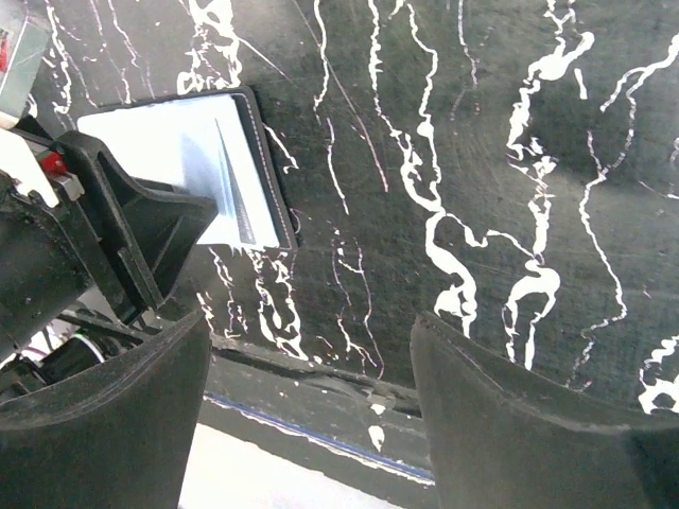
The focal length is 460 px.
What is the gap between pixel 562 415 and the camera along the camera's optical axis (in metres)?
0.069

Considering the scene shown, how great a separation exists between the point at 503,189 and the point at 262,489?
46.8 cm

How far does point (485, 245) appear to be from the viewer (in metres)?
0.230

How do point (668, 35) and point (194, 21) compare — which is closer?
point (668, 35)

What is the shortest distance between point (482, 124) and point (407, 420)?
0.221 metres

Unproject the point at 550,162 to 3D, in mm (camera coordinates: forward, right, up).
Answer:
(196, 87, 38)

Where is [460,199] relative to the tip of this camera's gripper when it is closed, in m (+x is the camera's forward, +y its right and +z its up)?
(0.075, 0.068, 0.047)

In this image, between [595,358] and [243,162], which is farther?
[243,162]

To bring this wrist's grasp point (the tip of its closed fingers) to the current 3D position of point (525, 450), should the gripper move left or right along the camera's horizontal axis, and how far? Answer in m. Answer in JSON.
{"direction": "right", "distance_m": 0.038}

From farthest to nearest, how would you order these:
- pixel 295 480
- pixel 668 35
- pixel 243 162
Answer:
pixel 295 480
pixel 243 162
pixel 668 35

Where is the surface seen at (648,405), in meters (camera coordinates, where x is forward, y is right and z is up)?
(0.232, 0.152, -0.075)

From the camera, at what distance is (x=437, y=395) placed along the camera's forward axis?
4.61 inches

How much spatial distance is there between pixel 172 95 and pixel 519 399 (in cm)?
27.0

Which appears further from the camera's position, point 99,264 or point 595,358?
point 595,358

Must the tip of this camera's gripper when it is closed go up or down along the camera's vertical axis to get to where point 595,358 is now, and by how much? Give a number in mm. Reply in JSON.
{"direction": "down", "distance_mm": 31}

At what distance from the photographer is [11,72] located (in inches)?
6.30

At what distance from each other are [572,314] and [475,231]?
6.1cm

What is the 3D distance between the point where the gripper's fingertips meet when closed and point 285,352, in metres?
0.223

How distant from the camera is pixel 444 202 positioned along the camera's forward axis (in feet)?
0.750

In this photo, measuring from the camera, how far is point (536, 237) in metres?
0.216

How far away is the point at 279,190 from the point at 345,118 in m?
0.067

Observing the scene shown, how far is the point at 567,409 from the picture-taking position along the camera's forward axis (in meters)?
0.073

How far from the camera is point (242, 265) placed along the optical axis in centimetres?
33.1

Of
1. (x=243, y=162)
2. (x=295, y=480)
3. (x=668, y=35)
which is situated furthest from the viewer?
(x=295, y=480)

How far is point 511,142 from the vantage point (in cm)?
19.9

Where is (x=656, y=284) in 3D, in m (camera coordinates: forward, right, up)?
(0.201, 0.134, -0.013)

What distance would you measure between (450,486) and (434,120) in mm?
155
